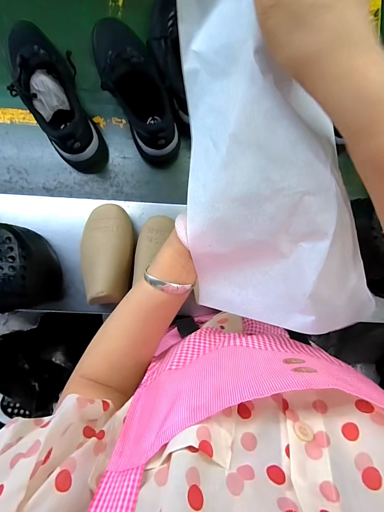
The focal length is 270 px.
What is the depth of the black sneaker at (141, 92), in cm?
53.3
